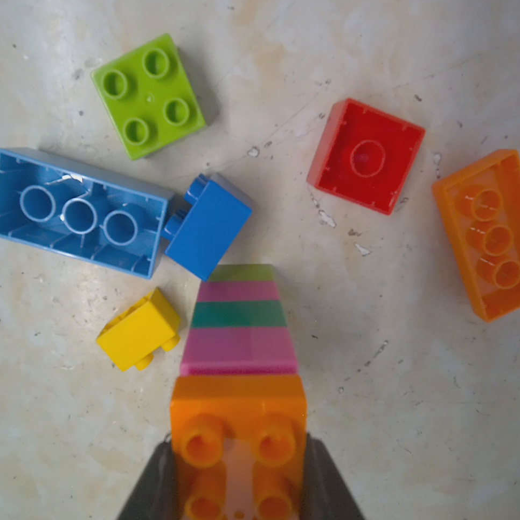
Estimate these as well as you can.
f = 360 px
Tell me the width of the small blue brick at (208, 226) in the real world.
~1.9 cm

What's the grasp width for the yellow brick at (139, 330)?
~2.1 cm

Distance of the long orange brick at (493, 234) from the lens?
~15.9 cm

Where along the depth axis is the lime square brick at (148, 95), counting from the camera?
~13.3 cm

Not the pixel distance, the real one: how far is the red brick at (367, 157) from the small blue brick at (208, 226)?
~6.6 cm

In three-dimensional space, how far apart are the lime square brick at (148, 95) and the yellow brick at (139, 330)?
~9.2 cm

